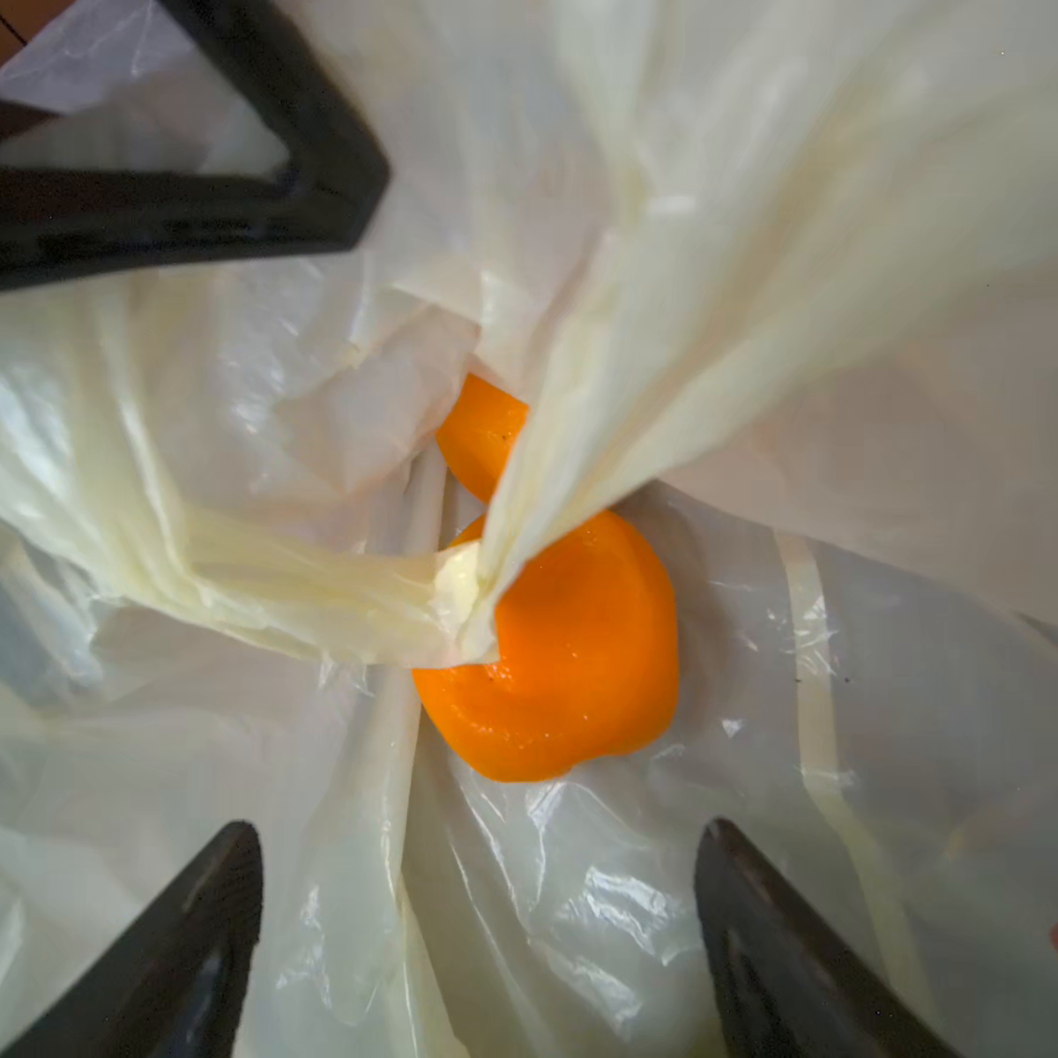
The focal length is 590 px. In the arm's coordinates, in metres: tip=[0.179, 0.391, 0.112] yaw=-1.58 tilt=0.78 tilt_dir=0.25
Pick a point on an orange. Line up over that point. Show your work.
Orange: at (577, 696)
Where the gripper would land: (528, 791)
Gap right in the image ≈ 0.014 m
Gap up in the image ≈ 0.022 m
Image right, in the arm's axes = (cos(yaw), sin(yaw)) = (cos(-1.58), sin(-1.58)) = (-0.009, -1.000)
Image up, in the arm's axes = (-sin(yaw), cos(yaw)) = (1.000, -0.009)
Move = gap right · image right + gap up · image up = 0.014 · (-0.009, -1.000) + 0.022 · (1.000, -0.009) = (0.022, -0.014) m
Goal = tip + move = (0.179, 0.391) + (0.022, -0.014) = (0.201, 0.377) m
Length of the move = √(0.022² + (-0.014)²) = 0.026 m
Already lined up (within 0.02 m)? 0.026 ≥ 0.02, so no
